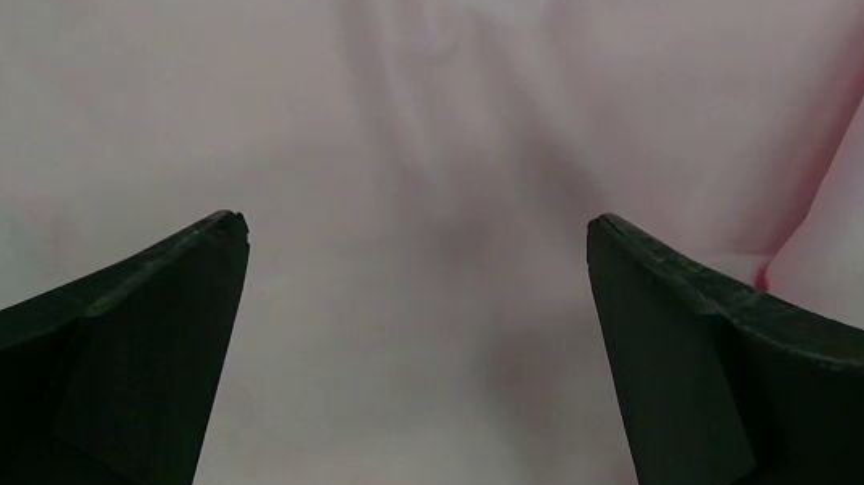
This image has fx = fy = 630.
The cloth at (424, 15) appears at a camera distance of 23.6 cm.
